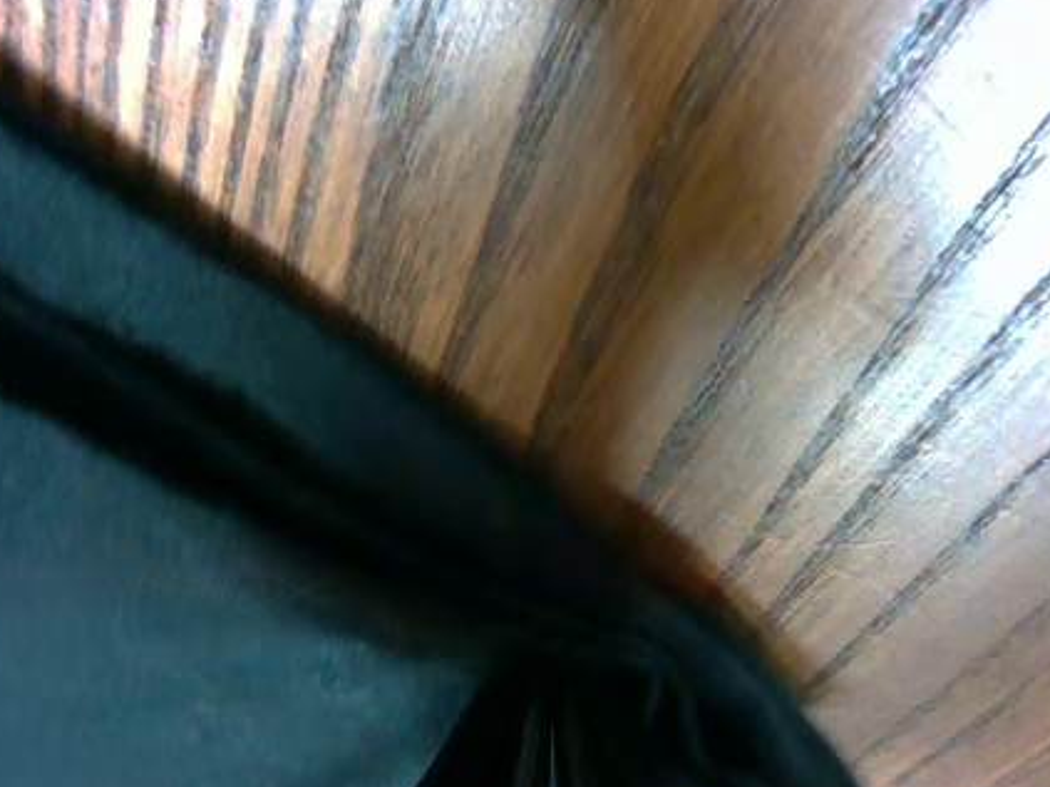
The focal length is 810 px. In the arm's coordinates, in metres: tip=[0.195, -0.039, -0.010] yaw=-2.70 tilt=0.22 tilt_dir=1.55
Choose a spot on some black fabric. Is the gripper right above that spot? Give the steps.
Black fabric: at (165, 562)
Spot straight below the gripper: (551, 667)
Gap right in the picture ≈ -0.044 m
Gap up in the picture ≈ 0.014 m
Picture right, in the arm's axes = (cos(yaw), sin(yaw)) = (cos(-2.70), sin(-2.70)) = (-0.904, -0.427)
Picture up, in the arm's axes = (-sin(yaw), cos(yaw)) = (0.427, -0.904)
Move = gap right × picture right + gap up × picture up = -0.044 × (-0.904, -0.427) + 0.014 × (0.427, -0.904) = (0.046, 0.006) m
Target = tip + move = (0.195, -0.039) + (0.046, 0.006) = (0.241, -0.033) m
Distance to move = √(0.046² + 0.006²) = 0.046 m
Lined up (within 0.02 m)? 0.046 ≥ 0.02, so no
